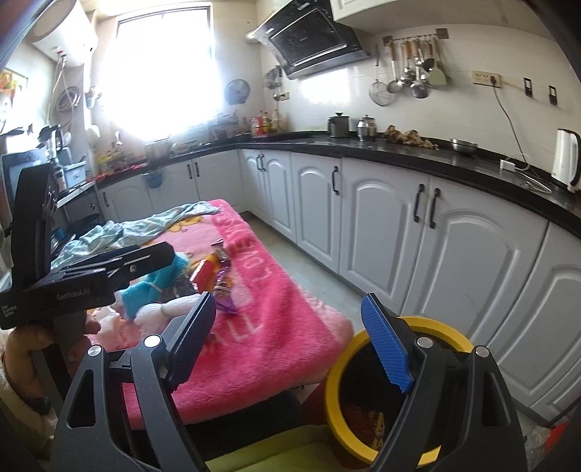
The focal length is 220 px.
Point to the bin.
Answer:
[363,447]

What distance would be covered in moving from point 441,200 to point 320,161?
1.901 ft

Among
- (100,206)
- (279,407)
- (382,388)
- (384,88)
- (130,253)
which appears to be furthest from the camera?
(100,206)

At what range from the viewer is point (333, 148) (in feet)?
2.80

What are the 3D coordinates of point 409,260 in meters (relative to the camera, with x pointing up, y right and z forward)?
(-0.079, 0.432, 0.715)

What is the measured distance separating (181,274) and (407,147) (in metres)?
0.96

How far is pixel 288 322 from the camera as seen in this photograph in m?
0.32

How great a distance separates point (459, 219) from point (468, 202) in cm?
5.8

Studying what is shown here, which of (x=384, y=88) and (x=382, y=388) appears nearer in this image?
(x=382, y=388)

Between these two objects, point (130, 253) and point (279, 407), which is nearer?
point (130, 253)

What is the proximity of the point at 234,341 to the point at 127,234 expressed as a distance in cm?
56.2

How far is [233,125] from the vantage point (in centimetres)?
208.8

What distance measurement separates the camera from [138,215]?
1.52 metres

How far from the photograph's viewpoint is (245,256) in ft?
1.62

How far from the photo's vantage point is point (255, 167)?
1.64 meters

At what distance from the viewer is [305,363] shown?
256 mm

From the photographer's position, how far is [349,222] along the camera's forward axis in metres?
0.94

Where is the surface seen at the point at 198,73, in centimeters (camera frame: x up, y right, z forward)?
(174.6, -96.1, 173.3)
